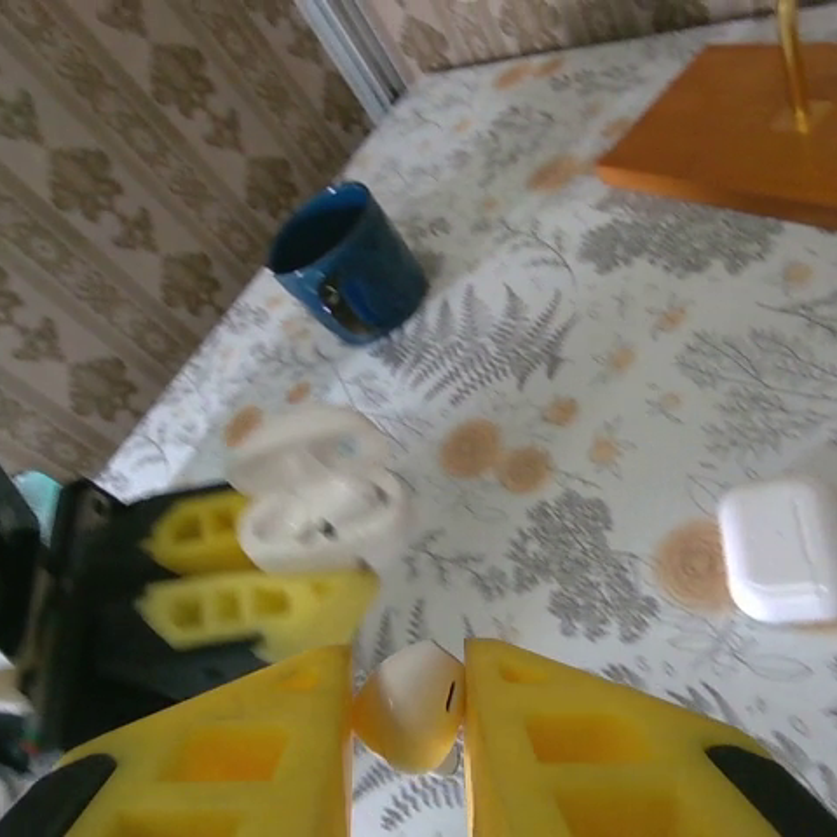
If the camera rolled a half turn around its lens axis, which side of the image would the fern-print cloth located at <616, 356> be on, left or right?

left

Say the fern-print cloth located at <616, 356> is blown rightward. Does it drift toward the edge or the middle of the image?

the edge

